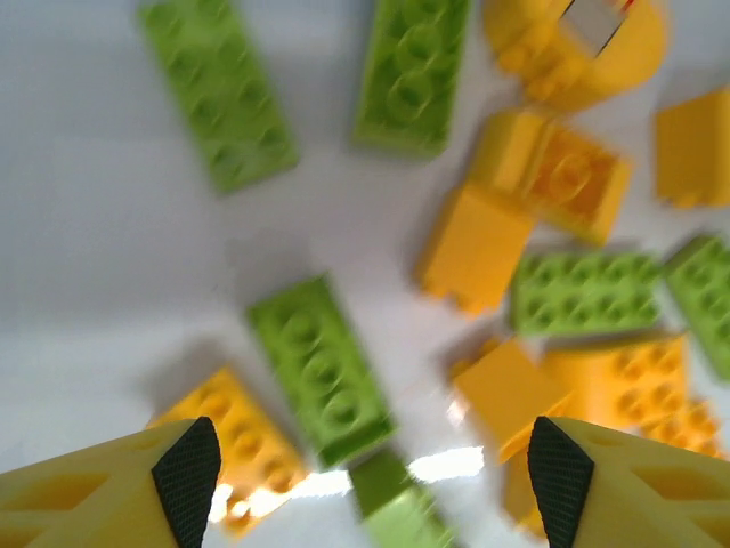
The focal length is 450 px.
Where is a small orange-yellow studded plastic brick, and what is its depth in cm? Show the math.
Pixel: (508, 393)
Edge pixels: (473, 417), (541, 371)
Apparent size = sqrt((541 - 473)^2 + (417 - 371)^2) = 82 px
Physical size ≈ 3.0 cm
Depth = focal length * physical size / apparent size = 450 * 3.0 / 82 = 16.5 cm
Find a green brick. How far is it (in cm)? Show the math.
Pixel: (199, 39)
Edge pixels: (179, 104), (261, 66)
Apparent size = sqrt((261 - 179)^2 + (104 - 66)^2) = 90 px
Physical size ≈ 3.0 cm
Depth = focal length * physical size / apparent size = 450 * 3.0 / 90 = 15.0 cm
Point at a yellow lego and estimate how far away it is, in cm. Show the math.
Pixel: (692, 130)
Edge pixels: (692, 101), (692, 207)
Apparent size = 207 - 101 = 106 px
Physical size ≈ 4.2 cm
Depth = focal length * physical size / apparent size = 450 * 4.2 / 106 = 17.8 cm
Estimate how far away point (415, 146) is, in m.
0.155
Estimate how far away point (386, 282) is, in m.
0.171
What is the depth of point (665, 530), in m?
0.054
